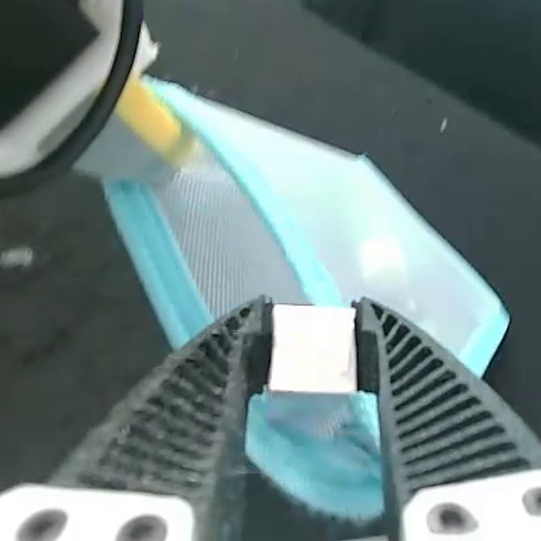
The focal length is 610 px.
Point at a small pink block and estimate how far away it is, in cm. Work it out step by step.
Pixel: (313, 352)
Opposite edges: (312, 393), (315, 308)
Size in the image = √((315 − 312)² + (393 − 308)²) = 85 px
Physical size ≈ 1.7 cm
Depth = focal length × physical size / size in the image = 610 × 1.7 / 85 = 12.2 cm
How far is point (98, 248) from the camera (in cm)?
29.7
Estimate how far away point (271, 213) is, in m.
0.167
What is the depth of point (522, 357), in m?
0.301
